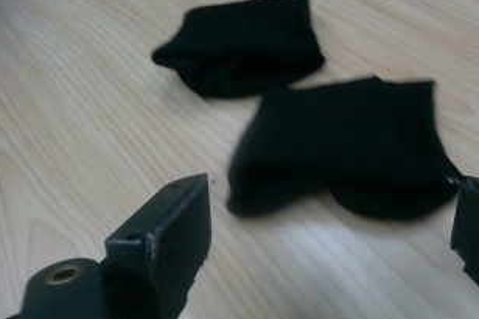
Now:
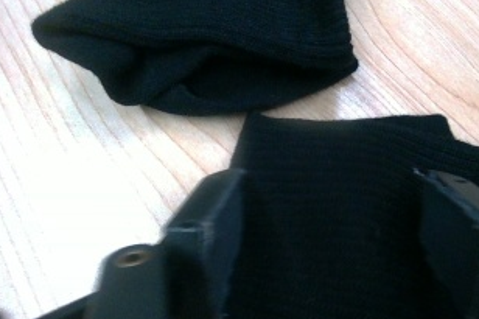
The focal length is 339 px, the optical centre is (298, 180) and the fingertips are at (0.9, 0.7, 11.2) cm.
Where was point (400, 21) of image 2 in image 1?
[348, 38]
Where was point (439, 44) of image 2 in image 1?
[374, 47]
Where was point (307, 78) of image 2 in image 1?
[297, 68]
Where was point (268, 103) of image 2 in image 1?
[278, 83]
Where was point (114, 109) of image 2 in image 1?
[187, 102]
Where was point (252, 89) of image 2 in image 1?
[268, 77]
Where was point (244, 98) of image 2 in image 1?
[265, 81]
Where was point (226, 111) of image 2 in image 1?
[254, 91]
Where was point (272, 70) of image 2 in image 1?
[277, 65]
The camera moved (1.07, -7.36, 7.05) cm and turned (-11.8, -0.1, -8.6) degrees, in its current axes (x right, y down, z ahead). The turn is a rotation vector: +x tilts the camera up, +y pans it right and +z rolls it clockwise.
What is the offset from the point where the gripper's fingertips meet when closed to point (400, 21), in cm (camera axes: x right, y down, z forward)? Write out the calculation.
In image 1: (348, 38)
Lens distortion: small
With the camera's turn undone = (348, 38) rotated by (11.8, 0.1, 8.6) degrees = (383, -42)
Shift in y = -42 − 21 = -63 px
Pixels from centre = -42 − 180 = -222 px
Depth = (focal length × move down − pixels from centre × move ahead) ÷ shift = (339 × (-7.36) − (-222) × 7.05) ÷ (-63) = (-2495.04 − (-1565.1)) ÷ (-63) = -929.94 ÷ (-63) = 14.8 cm
Right of the camera = (x − centre x) × depth ÷ focal length = (400 − 298) × 14.8 ÷ 339 = 4.5 cm
Down from the camera = (y − centre y) × depth ÷ focal length = (21 − 180) × 14.8 ÷ 339 = -6.9 cm
From the fingertips = (right, down, depth) − fingertips = (4.5, -6.9, 14.8) − (0.9, 0.7, 11.2) = (3.6, -7.6, 3.6) cm
Between the fingers? no
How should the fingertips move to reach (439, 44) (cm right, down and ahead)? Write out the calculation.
In image 1: (374, 47)
Lens distortion: small
With the camera's turn undone = (374, 47) rotated by (11.8, 0.1, 8.6) degrees = (410, -27)
Shift in y = -27 − 44 = -71 px
Pixels from centre = -27 − 180 = -207 px
Depth = (focal length × move down − pixels from centre × move ahead) ÷ shift = (339 × (-7.36) − (-207) × 7.05) ÷ (-71) = (-2495.04 − (-1459.35)) ÷ (-71) = -1035.69 ÷ (-71) = 14.6 cm
Right of the camera = (x − centre x) × depth ÷ focal length = (439 − 298) × 14.6 ÷ 339 = 6.1 cm
Down from the camera = (y − centre y) × depth ÷ focal length = (44 − 180) × 14.6 ÷ 339 = -5.9 cm
From the fingertips = (right, down, depth) − fingertips = (6.1, -5.9, 14.6) − (0.9, 0.7, 11.2) = (5.2, -6.6, 3.4) cm
Between the fingers? no
